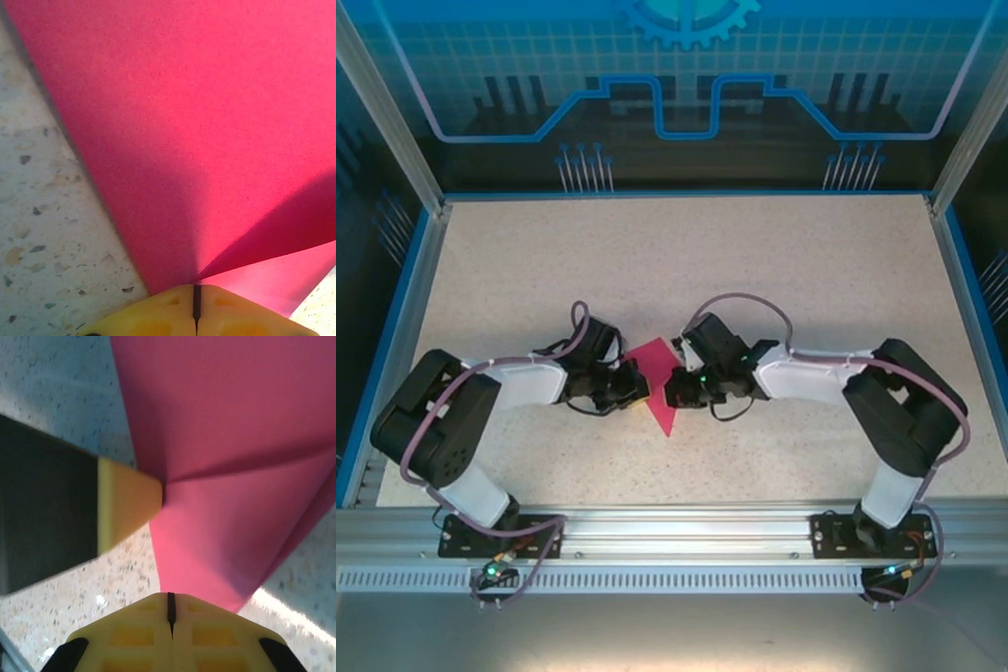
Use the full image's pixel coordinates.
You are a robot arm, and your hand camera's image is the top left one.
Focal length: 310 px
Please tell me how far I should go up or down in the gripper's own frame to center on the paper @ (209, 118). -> Up 5.4 cm
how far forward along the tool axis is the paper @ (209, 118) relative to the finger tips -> 0.7 cm
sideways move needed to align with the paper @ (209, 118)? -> Right 0.2 cm
